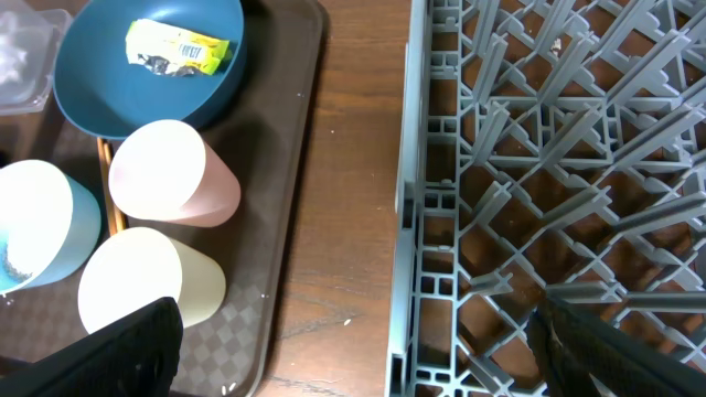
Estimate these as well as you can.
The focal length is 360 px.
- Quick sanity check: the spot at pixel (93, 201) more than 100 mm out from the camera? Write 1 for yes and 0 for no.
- 1
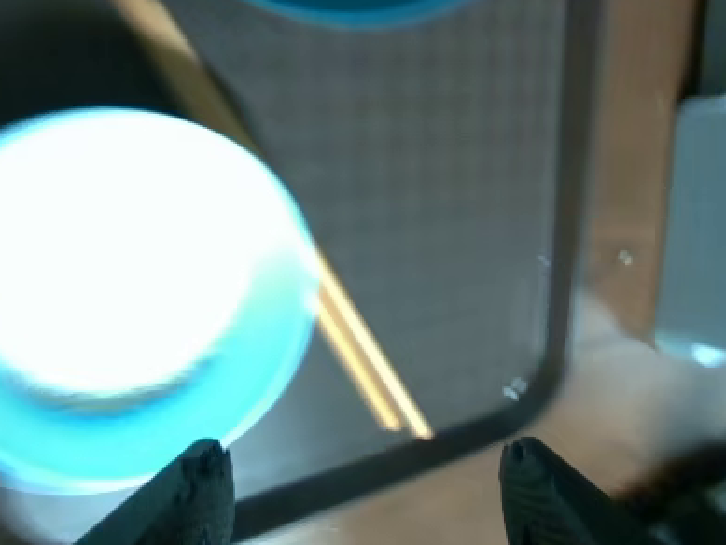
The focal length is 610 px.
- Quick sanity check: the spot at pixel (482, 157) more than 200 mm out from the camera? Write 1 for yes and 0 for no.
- 1
